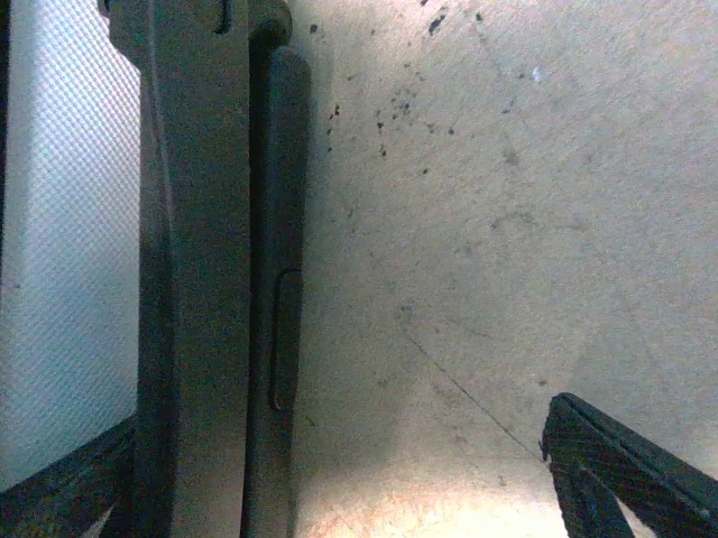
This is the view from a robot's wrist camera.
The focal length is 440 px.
Operator: Guess how far the spot at (527,350) is from the lens.
(A) 0.108 meters
(B) 0.068 meters
Robot: (A) 0.108 meters
Operator: Guess how far the spot at (699,18) is from the lens.
(A) 0.132 meters
(B) 0.090 meters
Robot: (B) 0.090 meters
Operator: Guess how far the spot at (692,374) is from the lens.
(A) 0.090 meters
(B) 0.196 meters
(C) 0.427 meters
Robot: (A) 0.090 meters
